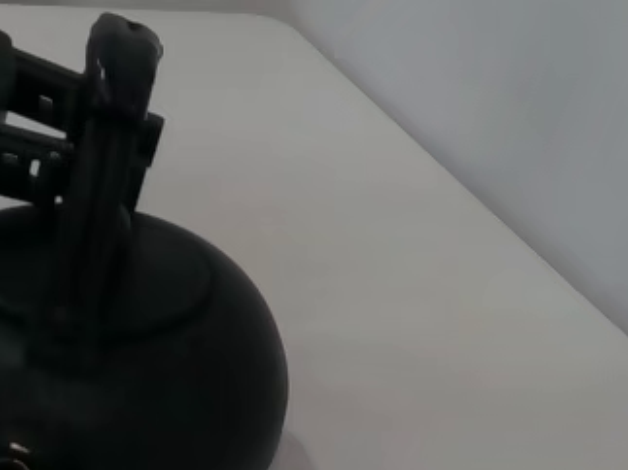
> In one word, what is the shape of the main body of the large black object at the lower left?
Round
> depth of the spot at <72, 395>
31.1cm
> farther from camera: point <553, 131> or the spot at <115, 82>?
point <553, 131>
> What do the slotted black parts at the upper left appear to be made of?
They appear to be made of plastic.
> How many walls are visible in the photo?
One wall
